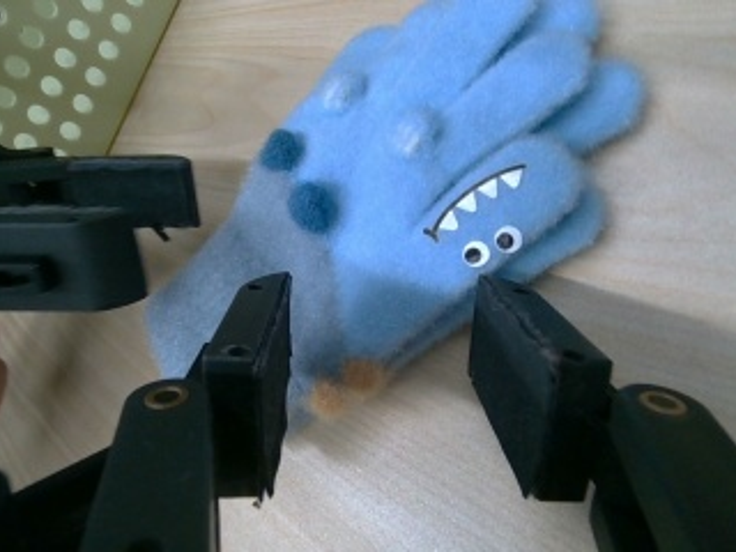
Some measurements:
- The point at 566,178 and the cuff at 212,290: how much farther off is the second one?
- 2.5 centimeters
- the depth at the point at 371,353?
- 11.6 centimeters
- What's the camera depth reading for the point at 217,162?
- 20.0 centimeters
- the depth at the point at 716,47?
- 10.9 centimeters
- So how far is the point at 217,162 from the cuff at 212,290?
- 8.7 centimeters
- Say the depth of the point at 516,261.
- 11.1 centimeters
- So how far away from us is the point at 150,256 in this picture?
- 20.9 centimeters
- How far away from the viewer does the point at 129,247 sit?
- 11.5 centimeters
